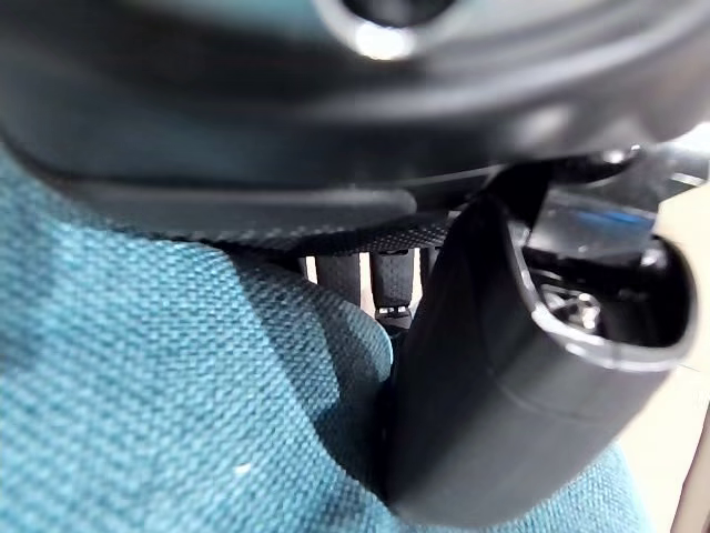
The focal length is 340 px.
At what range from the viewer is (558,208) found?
5.9 cm

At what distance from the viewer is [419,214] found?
74 mm

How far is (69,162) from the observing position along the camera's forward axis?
52 millimetres

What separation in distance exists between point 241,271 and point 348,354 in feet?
0.093

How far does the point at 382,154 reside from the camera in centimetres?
5.5

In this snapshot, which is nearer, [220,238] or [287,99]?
[287,99]

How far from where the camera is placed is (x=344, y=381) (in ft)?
0.231

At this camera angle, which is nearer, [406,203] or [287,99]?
[287,99]

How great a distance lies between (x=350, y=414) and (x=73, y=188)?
2.47 inches

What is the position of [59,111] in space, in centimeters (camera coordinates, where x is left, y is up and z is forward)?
(4.3, 2.3, 4.6)

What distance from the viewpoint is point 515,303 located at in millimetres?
56

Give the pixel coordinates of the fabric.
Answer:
[166,388]

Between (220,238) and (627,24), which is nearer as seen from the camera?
(627,24)

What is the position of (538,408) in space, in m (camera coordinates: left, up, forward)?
(-0.028, -0.022, 0.057)

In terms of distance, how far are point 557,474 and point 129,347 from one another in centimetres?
8.0

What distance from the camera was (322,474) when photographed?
2.47 inches

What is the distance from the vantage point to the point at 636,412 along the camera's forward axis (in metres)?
0.058
